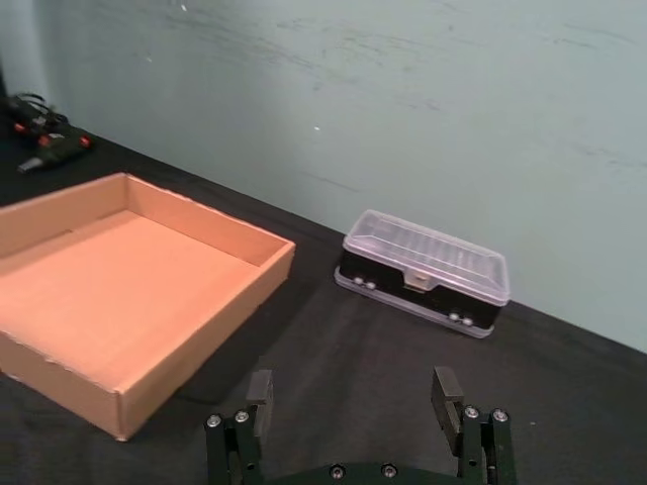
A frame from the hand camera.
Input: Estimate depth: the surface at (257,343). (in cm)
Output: 30.3
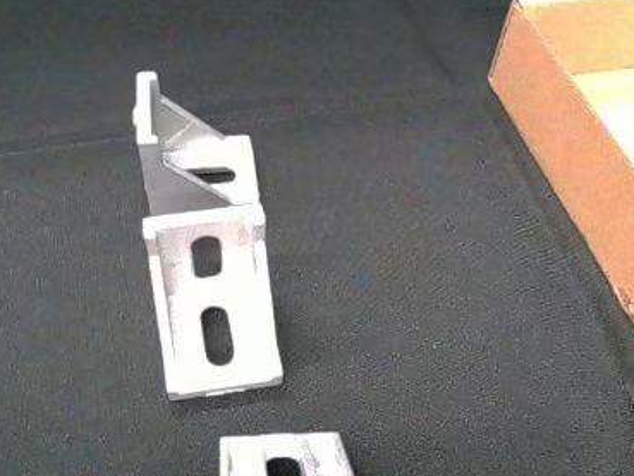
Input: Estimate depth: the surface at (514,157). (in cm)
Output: 27.7
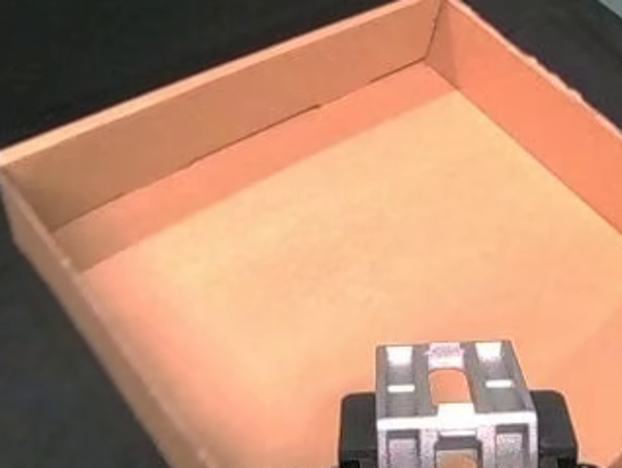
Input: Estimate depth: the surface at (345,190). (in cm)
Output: 30.7
